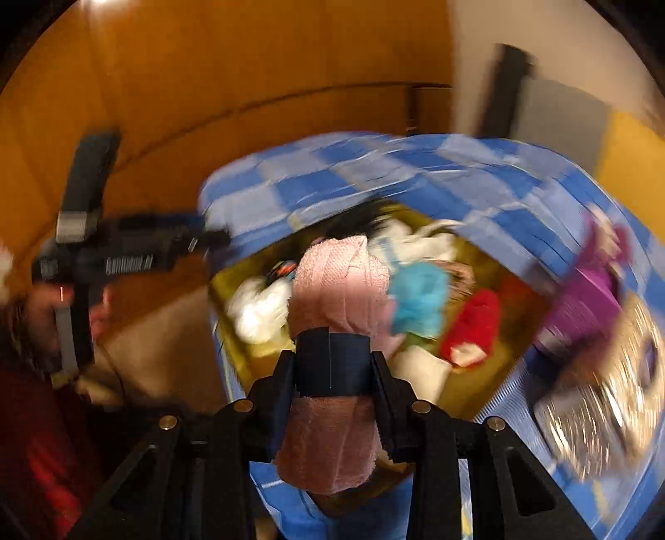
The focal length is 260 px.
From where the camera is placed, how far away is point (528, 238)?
32.5cm

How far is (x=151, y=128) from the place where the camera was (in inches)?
21.73

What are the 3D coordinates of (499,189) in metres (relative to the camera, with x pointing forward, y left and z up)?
(0.431, -0.364, 0.219)

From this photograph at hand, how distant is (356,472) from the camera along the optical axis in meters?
0.090

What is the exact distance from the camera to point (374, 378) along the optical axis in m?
0.100

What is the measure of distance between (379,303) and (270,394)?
66 millimetres

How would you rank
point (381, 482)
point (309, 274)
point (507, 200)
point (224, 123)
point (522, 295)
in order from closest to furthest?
point (309, 274)
point (381, 482)
point (522, 295)
point (507, 200)
point (224, 123)

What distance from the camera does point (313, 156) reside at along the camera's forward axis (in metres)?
0.647

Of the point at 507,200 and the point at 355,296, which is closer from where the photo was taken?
the point at 355,296

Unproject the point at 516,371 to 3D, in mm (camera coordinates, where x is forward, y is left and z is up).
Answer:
(209, -198, -86)

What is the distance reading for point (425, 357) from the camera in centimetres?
20.0

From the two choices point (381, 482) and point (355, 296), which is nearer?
point (355, 296)

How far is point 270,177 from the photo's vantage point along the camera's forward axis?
58.2 centimetres

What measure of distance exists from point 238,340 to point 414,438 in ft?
0.784

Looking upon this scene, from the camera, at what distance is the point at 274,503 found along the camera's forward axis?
0.548 feet

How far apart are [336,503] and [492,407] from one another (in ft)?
0.547

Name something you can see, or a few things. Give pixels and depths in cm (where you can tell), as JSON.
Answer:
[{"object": "dark-blue band", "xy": [333, 363]}, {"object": "gold rectangular tray", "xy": [233, 316], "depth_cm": 26.2}]

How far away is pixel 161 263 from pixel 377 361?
14.5 centimetres
